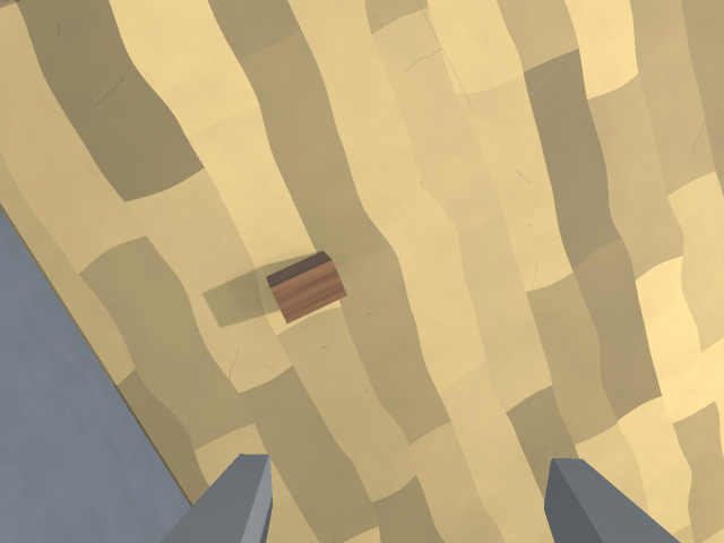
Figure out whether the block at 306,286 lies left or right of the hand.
Left.
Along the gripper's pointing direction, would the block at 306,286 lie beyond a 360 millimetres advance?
No.
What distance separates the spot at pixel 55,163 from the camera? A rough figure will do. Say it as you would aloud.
Two hundred forty-seven millimetres.
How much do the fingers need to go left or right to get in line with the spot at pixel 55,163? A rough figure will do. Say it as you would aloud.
One hundred forty-nine millimetres left.
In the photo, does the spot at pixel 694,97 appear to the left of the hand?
No.
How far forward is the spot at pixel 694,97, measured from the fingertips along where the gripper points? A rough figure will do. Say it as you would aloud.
Two hundred forty-five millimetres.
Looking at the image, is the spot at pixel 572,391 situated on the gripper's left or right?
Right.
